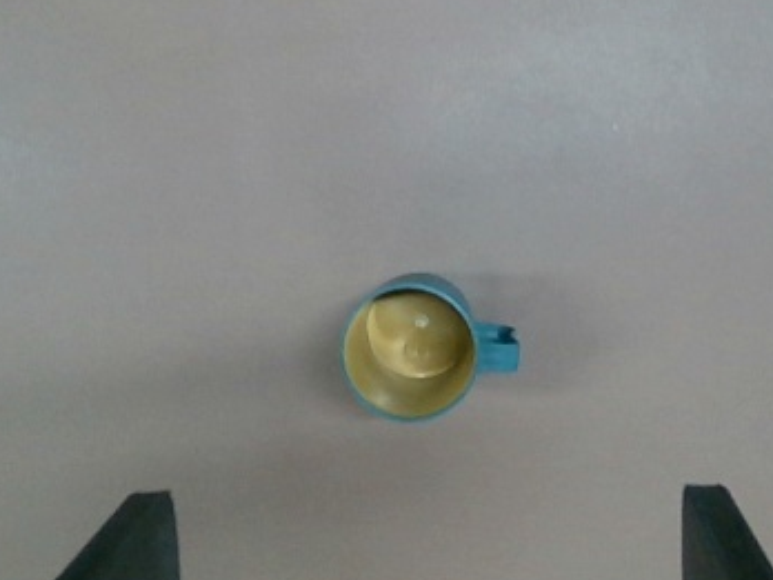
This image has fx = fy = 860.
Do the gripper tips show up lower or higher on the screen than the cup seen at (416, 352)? lower
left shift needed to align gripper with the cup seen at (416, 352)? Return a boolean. true
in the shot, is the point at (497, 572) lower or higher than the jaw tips lower
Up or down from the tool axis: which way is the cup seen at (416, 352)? down
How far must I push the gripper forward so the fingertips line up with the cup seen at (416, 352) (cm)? 42.0 cm
